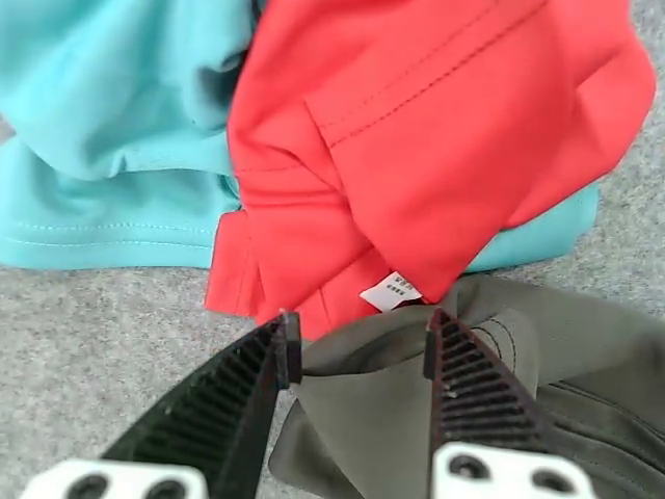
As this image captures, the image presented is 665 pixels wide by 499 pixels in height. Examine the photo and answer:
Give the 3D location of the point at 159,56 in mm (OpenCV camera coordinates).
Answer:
(-48, -56, 140)

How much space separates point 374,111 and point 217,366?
8.3 cm

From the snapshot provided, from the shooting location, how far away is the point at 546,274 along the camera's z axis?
0.201 meters

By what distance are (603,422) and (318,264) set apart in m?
0.142

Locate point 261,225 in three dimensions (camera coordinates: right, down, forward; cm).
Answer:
(-2.1, -0.7, 16.2)

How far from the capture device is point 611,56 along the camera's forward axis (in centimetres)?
12.5

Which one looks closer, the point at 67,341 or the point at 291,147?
the point at 291,147

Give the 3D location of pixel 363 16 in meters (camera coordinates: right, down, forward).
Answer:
(0.011, -0.062, 0.129)

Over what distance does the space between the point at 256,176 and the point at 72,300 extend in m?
0.103

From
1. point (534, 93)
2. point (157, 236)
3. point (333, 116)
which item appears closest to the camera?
point (534, 93)

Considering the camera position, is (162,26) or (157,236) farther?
(157,236)

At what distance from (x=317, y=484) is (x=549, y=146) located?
15.6cm

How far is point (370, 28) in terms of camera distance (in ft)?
0.428

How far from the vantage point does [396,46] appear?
128 millimetres

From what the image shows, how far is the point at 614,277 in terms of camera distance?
0.202m

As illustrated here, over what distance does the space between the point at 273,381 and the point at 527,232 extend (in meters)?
0.115

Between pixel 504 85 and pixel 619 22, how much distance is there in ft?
0.118

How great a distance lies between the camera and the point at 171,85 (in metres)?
0.149

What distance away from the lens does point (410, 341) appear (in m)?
0.159

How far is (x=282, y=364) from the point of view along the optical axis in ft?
0.389

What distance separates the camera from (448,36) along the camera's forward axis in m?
0.118

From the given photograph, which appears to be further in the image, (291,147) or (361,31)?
(291,147)

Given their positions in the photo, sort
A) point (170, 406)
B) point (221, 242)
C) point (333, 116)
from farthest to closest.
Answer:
point (221, 242) > point (333, 116) > point (170, 406)
